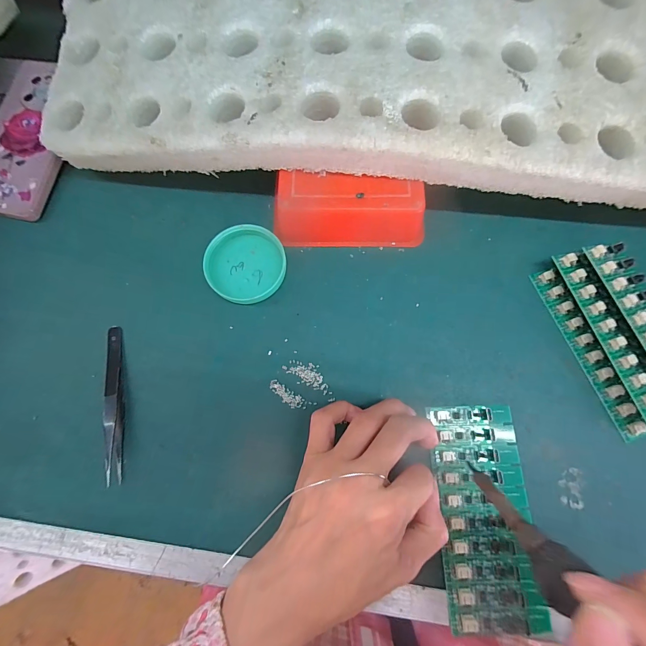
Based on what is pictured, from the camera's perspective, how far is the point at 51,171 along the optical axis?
0.290 m

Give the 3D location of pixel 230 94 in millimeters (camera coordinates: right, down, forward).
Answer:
(-69, -170, 240)

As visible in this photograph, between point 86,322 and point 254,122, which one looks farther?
point 86,322

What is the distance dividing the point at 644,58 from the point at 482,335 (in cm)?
23.0

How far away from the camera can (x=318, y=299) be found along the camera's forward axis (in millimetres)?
267

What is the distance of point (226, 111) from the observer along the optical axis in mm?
236

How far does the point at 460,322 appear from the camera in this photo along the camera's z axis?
0.257m

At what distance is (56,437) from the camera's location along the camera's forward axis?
0.246 metres

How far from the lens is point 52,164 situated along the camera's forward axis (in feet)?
0.951

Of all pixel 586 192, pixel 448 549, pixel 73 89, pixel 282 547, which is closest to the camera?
pixel 282 547

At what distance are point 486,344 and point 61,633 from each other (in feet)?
4.138

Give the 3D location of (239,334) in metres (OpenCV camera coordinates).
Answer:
(-0.068, 0.010, 0.260)

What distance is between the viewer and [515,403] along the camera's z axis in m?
0.240

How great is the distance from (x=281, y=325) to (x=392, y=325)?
90mm

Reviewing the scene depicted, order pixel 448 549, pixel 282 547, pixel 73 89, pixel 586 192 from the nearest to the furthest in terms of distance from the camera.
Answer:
pixel 282 547
pixel 448 549
pixel 586 192
pixel 73 89

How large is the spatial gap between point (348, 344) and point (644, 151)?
248 millimetres

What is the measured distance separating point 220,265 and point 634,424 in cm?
33.5

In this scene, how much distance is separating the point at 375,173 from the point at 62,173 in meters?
0.284

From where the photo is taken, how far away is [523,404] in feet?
0.788

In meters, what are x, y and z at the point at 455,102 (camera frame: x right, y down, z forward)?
(0.092, -0.154, 0.225)

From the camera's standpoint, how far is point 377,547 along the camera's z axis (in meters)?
0.168

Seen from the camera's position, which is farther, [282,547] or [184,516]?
[184,516]

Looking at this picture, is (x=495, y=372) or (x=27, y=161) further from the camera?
(x=27, y=161)
